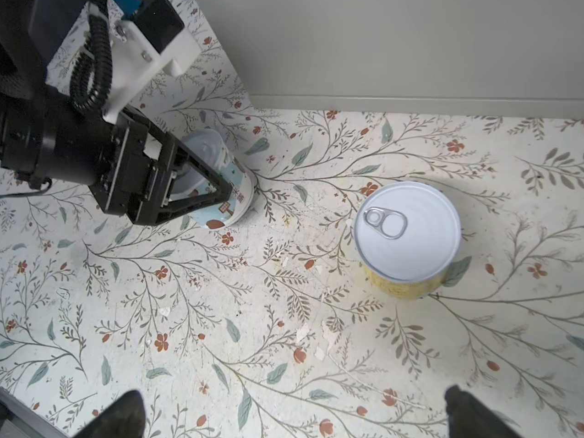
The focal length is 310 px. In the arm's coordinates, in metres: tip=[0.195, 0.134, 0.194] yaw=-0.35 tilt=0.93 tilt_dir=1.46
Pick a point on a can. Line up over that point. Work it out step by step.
Can: pixel (406, 225)
Going straight down, the gripper lands at: (362, 390)
Offset right in the image ≈ 0.051 m
Offset up in the image ≈ 0.106 m
Image right, in the arm's axes = (cos(yaw), sin(yaw)) = (cos(-0.35), sin(-0.35)) = (0.939, -0.343)
Image up, in the arm's axes = (-sin(yaw), cos(yaw)) = (0.343, 0.939)
Move = offset right × image right + offset up × image up = 0.051 × (0.939, -0.343) + 0.106 × (0.343, 0.939) = (0.084, 0.082) m
Target = tip + move = (0.195, 0.134) + (0.084, 0.082) = (0.279, 0.216) m
Distance to move = √(0.084² + 0.082²) = 0.117 m
Lined up already (within 0.02 m)? 0.117 ≥ 0.02, so no
